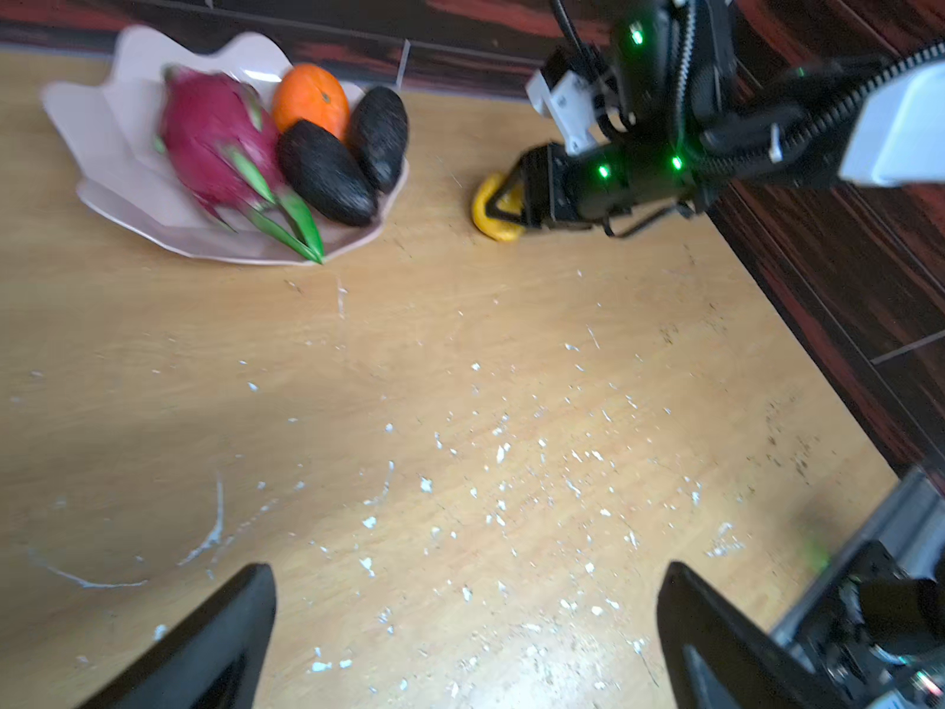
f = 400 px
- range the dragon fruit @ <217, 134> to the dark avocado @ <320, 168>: 7.2 cm
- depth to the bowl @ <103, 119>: 29.0 cm
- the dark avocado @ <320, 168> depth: 29.4 cm
